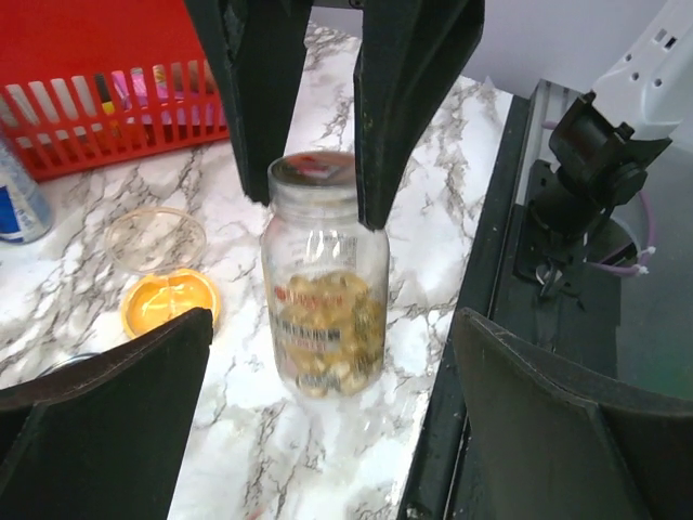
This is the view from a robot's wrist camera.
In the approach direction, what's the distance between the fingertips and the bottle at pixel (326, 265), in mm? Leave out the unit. 10
